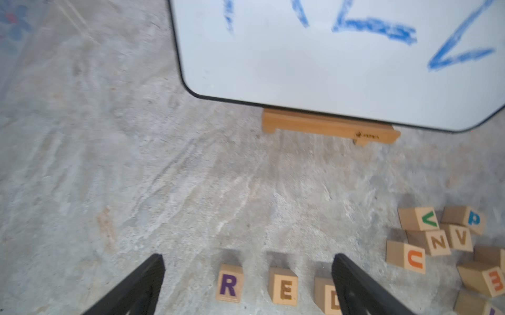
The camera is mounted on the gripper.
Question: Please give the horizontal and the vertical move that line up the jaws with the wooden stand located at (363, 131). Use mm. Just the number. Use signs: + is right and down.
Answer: 160, -11

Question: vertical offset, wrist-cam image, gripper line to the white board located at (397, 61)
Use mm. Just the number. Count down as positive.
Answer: -92

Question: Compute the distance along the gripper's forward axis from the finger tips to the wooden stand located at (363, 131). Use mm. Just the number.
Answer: 173

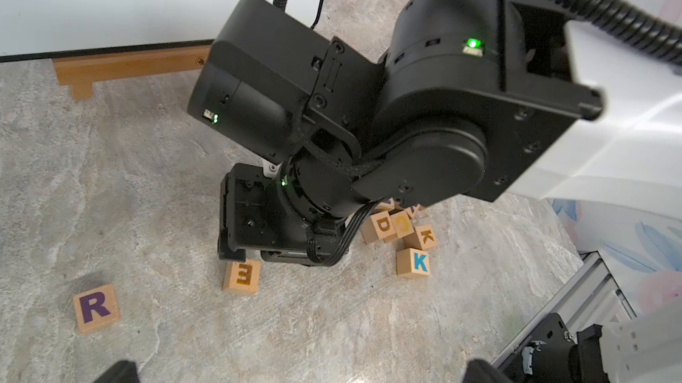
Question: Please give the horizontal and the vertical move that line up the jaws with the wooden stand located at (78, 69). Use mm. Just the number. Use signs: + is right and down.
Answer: -209, -31

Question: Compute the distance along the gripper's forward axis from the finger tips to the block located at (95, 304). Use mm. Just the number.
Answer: 146

